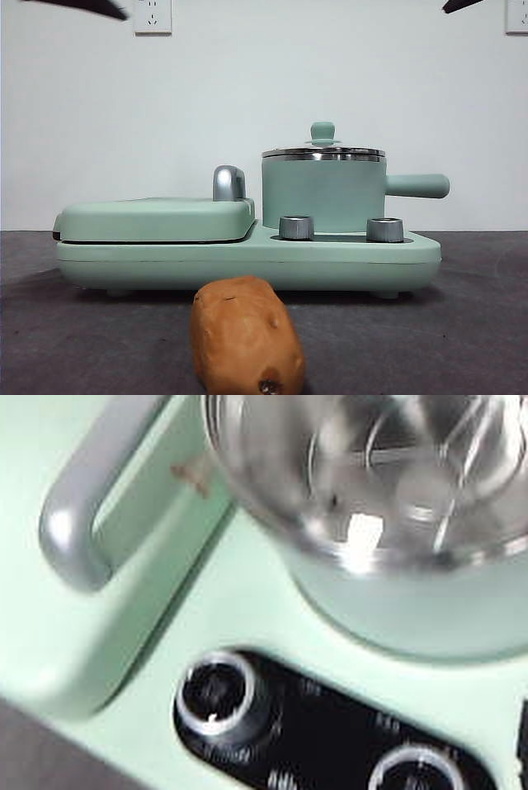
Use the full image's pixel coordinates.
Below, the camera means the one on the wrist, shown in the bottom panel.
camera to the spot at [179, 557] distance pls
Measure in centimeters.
39.5 centimeters
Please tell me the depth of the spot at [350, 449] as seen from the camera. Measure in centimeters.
34.2 centimeters
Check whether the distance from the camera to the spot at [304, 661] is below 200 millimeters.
Nope
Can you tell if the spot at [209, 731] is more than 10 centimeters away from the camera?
Yep
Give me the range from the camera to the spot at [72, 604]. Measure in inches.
15.0 inches
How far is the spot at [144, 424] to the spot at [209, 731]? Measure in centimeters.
12.4 centimeters
